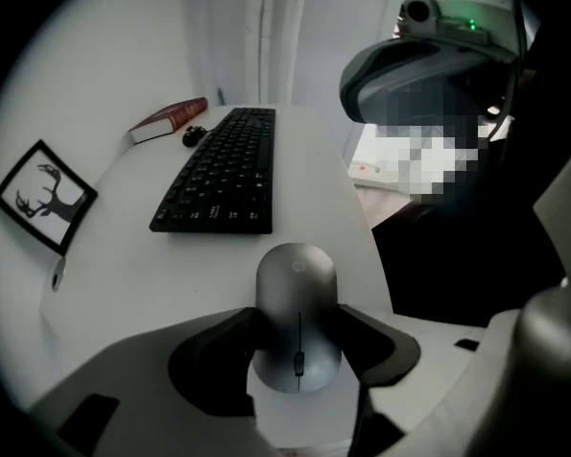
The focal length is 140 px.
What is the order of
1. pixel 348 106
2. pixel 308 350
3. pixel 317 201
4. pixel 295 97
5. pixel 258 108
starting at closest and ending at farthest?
pixel 348 106
pixel 308 350
pixel 317 201
pixel 258 108
pixel 295 97

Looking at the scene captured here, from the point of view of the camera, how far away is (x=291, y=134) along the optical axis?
0.28 m

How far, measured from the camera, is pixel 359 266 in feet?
0.41

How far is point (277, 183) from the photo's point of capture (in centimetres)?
18.4

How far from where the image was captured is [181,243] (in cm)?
13.0

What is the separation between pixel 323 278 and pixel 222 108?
2.158ft

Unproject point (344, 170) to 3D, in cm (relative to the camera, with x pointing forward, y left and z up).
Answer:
(21.6, -9.6, 9.5)

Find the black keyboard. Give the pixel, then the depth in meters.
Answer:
(219, 173), 0.163 meters

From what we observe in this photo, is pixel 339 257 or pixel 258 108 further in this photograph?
pixel 258 108

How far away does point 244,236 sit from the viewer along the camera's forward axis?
0.445 feet

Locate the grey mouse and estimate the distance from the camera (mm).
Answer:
(297, 278), 101 mm

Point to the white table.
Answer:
(129, 275)

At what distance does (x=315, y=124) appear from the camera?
1.111 feet

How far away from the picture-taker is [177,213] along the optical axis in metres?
0.13

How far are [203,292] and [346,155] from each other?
4.862 feet

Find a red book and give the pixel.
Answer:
[168, 119]

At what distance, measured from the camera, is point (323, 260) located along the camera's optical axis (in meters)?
0.11

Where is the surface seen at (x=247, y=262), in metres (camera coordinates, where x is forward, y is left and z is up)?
(0.123, 0.034, -0.030)

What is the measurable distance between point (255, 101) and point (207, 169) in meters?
0.87

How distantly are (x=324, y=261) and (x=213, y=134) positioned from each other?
290 millimetres

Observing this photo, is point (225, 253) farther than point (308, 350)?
Yes
